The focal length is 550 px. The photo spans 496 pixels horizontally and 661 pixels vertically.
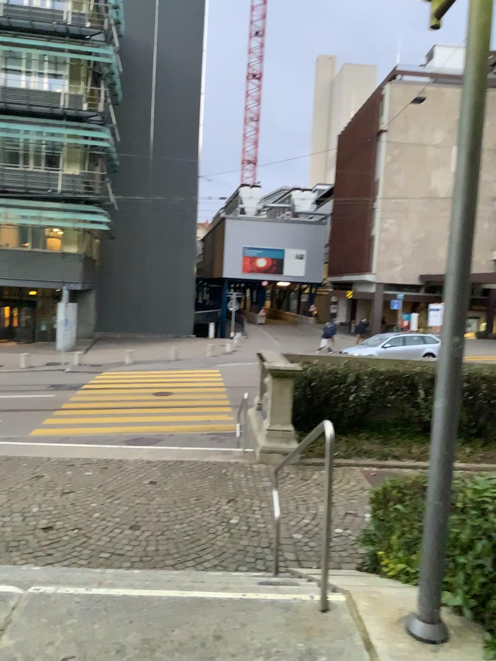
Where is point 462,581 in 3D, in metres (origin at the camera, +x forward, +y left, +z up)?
(3.01, -1.18, -1.41)

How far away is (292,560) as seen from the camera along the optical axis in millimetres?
4723

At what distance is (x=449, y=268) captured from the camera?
8.38 ft

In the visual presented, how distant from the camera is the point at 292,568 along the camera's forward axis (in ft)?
15.2

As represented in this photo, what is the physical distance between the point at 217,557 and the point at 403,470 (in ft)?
5.53

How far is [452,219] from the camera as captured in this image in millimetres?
2553

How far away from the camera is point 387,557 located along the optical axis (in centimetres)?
386

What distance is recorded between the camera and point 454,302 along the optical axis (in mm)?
2555

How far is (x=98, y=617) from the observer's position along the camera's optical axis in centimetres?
266

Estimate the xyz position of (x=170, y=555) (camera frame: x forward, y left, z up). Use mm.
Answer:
(4348, 605, -1836)

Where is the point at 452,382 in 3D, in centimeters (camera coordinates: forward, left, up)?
(259, -97, -28)

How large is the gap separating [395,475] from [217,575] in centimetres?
192

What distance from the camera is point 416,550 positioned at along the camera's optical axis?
3.79m

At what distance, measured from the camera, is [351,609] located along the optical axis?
2.87 metres
